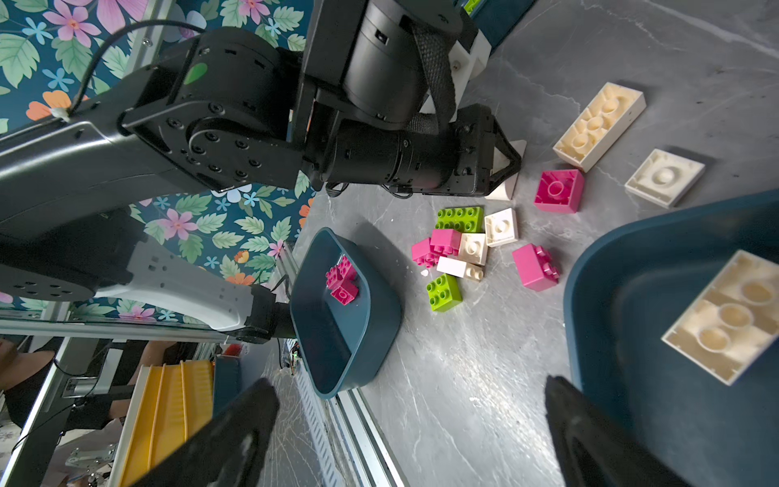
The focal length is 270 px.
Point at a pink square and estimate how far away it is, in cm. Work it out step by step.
Pixel: (561, 185)
Endpoints: (554, 211), (565, 170)
Size in pixels = √((565 − 554)² + (211 − 170)²) = 42 px
Physical size ≈ 3.7 cm
Distance from the camera = focal length × physical size / size in pixels = 270 × 3.7 / 42 = 23.8 cm
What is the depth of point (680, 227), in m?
0.153
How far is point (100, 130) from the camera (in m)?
0.145
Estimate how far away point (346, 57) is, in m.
0.139
